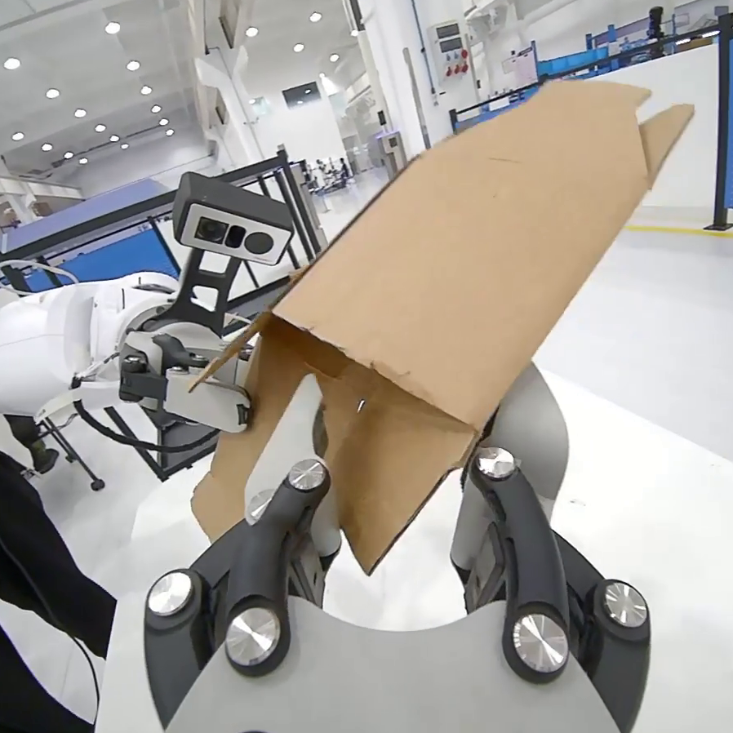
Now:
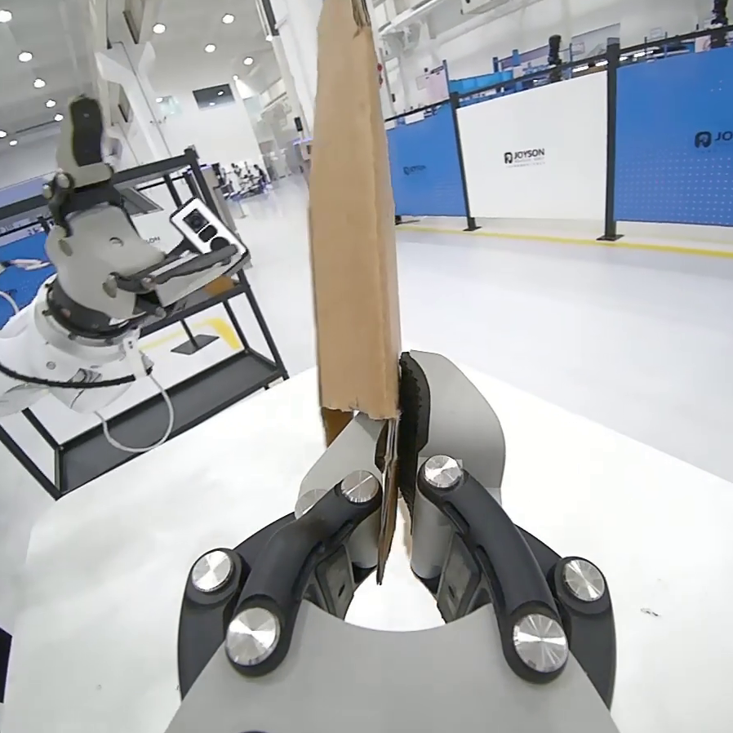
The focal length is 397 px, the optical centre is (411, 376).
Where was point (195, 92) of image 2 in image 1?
[284, 92]
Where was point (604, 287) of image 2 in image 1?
[706, 283]
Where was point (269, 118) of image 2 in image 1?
[353, 113]
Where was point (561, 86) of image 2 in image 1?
[664, 62]
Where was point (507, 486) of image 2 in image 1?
[604, 516]
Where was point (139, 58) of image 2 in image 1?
[234, 62]
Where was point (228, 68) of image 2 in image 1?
[315, 66]
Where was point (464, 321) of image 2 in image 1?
hidden
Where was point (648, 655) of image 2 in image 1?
out of view
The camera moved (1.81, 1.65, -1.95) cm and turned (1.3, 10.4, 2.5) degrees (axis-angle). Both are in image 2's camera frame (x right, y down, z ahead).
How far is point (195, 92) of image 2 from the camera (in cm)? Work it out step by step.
Match in image 1: (284, 92)
Lens distortion: too large to triangulate
Estimated depth ≈ 469.1 cm
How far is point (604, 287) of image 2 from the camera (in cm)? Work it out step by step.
Match in image 1: (706, 283)
Lens distortion: too large to triangulate
Estimated depth ≈ 220.9 cm
